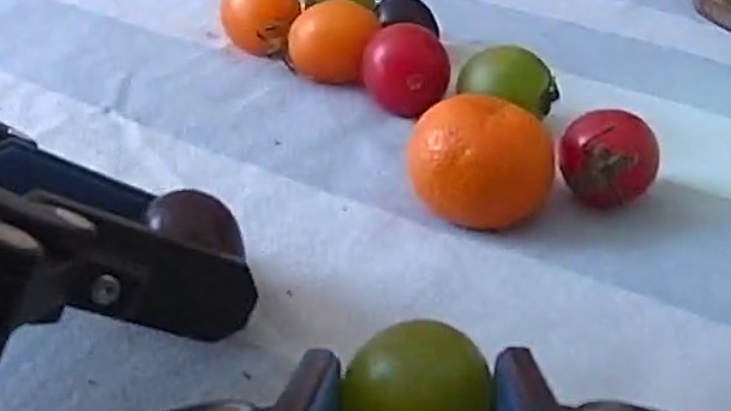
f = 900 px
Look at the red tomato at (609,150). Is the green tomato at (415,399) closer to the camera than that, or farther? Closer
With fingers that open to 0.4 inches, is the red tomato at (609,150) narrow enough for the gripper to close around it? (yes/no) No
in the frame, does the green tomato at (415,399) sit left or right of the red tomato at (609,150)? Left
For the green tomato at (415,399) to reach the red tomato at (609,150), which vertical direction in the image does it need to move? Up
